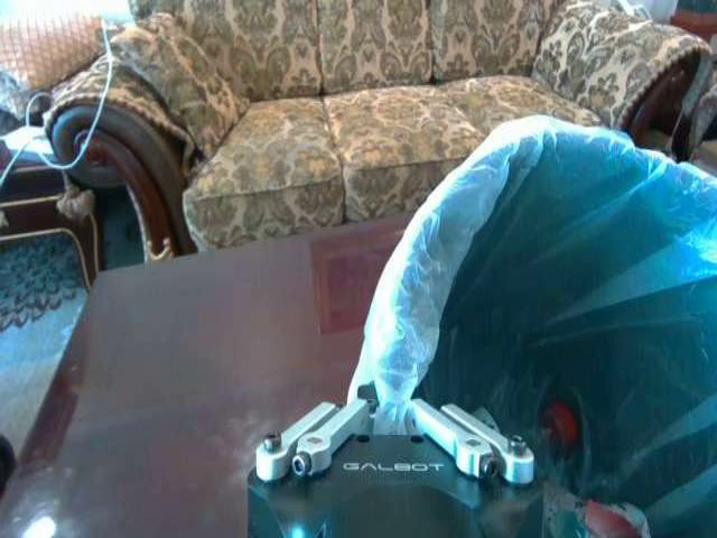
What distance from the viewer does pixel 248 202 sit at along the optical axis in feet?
3.908

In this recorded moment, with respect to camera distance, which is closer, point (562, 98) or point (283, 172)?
point (283, 172)

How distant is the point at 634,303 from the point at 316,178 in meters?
1.039

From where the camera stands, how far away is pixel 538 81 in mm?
1761

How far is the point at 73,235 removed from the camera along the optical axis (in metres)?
1.251

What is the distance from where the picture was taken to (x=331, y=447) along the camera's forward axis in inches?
5.95

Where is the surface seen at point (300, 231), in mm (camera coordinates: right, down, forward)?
(-216, -102, 1248)

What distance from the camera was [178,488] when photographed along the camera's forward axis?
49.0 cm

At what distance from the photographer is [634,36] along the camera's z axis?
4.652 ft

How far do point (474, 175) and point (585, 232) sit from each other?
4.69 inches

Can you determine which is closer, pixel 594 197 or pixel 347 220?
pixel 594 197

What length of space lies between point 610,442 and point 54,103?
1422mm

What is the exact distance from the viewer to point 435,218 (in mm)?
216

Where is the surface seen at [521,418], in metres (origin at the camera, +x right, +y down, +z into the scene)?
(0.146, 0.103, 0.337)

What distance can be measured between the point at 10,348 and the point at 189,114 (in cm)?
97.3

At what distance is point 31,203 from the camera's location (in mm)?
1181

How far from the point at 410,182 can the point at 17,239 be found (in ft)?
4.375

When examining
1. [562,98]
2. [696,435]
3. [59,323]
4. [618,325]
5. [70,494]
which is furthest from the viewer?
[562,98]

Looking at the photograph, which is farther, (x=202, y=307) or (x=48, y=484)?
(x=202, y=307)

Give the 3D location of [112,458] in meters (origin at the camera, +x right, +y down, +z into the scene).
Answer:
(-0.364, 0.204, 0.523)

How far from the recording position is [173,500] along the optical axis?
480 millimetres

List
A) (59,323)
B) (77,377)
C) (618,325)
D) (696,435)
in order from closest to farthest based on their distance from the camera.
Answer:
(696,435) → (618,325) → (77,377) → (59,323)

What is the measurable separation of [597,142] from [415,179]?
1.051m
